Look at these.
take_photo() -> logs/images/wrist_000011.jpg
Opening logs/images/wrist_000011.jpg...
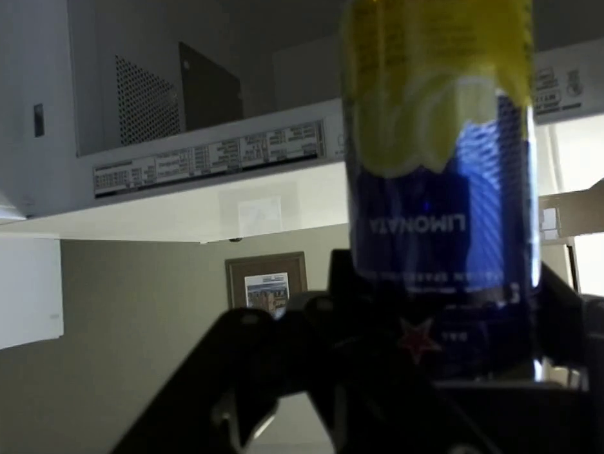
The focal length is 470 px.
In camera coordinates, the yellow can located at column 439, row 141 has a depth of 120 millimeters.
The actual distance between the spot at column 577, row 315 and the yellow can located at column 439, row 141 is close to 57 millimeters.
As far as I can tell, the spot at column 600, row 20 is 239 millimeters from the camera.
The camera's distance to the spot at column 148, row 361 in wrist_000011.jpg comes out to 2561 millimeters.
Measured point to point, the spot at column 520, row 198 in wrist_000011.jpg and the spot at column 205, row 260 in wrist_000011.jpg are 2539 millimeters apart.
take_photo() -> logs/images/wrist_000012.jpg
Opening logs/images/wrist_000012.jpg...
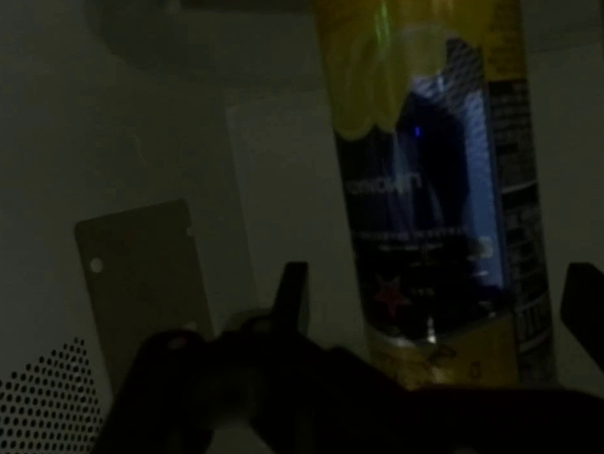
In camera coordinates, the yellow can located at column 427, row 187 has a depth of 128 millimeters.
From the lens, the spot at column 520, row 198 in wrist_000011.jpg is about 123 millimeters away.
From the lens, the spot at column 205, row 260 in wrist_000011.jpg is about 2591 millimeters away.
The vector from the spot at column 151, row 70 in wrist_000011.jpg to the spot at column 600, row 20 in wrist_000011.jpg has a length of 348 millimeters.
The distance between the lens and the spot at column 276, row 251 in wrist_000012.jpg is 453 millimeters.
